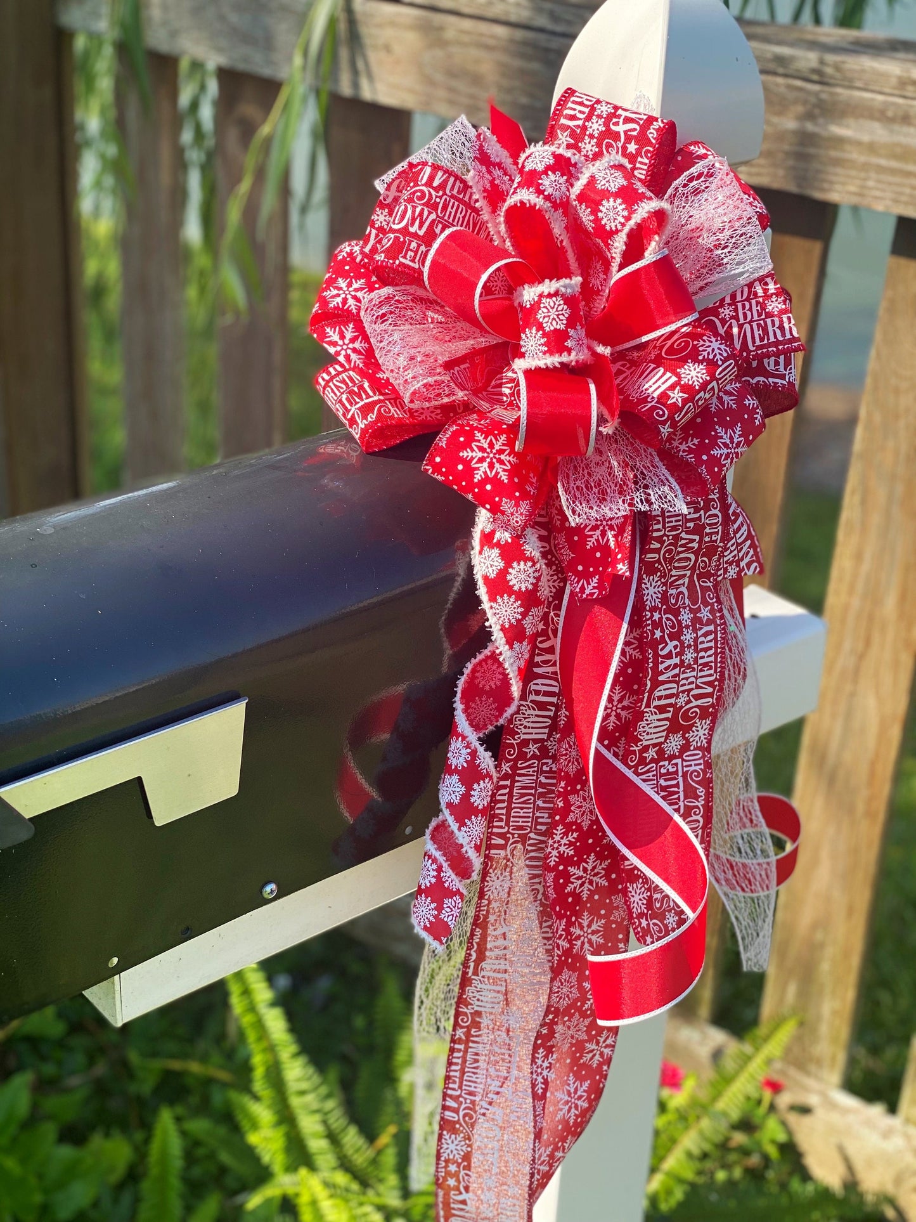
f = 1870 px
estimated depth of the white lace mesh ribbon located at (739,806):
1.40 m
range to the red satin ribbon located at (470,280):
1.19 m
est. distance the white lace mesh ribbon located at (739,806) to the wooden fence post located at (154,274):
1.60 m
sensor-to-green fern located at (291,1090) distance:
2.13 m
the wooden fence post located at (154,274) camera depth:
2.72 m
